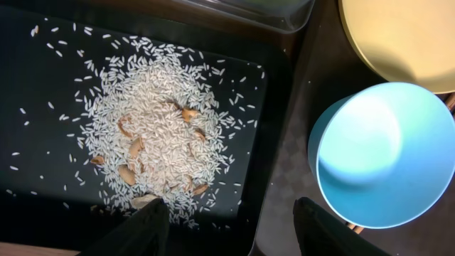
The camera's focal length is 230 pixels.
The axial distance from the jaws to the black tray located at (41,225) is 6.9 centimeters.
To center on the black tray, the arm must translate left.
